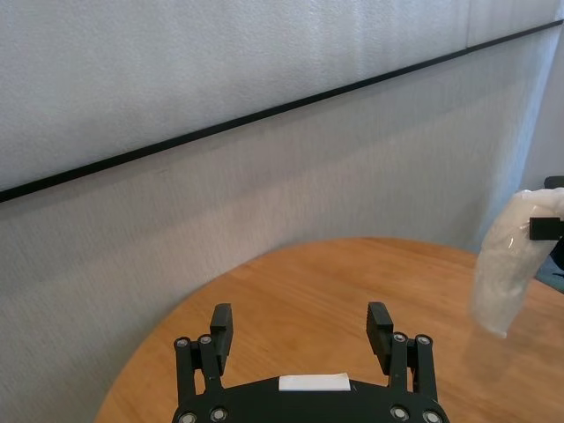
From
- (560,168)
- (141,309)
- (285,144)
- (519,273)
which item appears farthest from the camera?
(560,168)

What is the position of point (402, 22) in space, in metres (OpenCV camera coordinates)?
(0.219, -0.339, 0.603)

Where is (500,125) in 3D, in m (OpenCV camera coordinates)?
(0.620, -0.250, 0.957)

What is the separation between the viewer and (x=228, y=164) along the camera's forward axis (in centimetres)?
52.9

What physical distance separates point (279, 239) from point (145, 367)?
0.30 metres

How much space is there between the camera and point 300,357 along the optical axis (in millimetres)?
420

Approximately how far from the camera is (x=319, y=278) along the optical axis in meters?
0.54

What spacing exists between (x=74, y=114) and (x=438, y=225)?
0.89m

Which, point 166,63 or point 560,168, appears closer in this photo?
point 166,63

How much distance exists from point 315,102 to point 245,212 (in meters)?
0.22

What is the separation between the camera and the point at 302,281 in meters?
0.54

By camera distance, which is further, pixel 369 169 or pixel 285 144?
pixel 369 169

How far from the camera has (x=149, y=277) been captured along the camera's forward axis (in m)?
0.52

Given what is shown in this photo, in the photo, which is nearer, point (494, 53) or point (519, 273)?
point (519, 273)

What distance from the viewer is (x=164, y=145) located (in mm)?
438

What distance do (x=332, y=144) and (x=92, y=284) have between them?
0.45m

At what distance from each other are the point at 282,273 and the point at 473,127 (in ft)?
2.20

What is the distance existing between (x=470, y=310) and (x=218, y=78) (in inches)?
15.65

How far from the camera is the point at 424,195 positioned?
33.82 inches

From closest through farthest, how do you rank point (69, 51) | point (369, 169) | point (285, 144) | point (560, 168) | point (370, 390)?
point (370, 390), point (69, 51), point (285, 144), point (369, 169), point (560, 168)

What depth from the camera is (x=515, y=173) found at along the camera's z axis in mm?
1106

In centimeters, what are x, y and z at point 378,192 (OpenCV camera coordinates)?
(21.9, -4.9, 75.4)

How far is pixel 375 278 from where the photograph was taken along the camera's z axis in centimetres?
51.9
